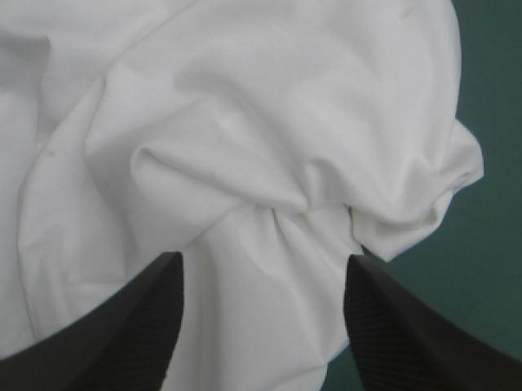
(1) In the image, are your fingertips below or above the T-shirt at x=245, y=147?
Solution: Below
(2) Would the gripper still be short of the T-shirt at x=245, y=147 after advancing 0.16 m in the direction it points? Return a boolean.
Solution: False
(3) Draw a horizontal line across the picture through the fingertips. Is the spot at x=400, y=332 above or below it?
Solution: Below
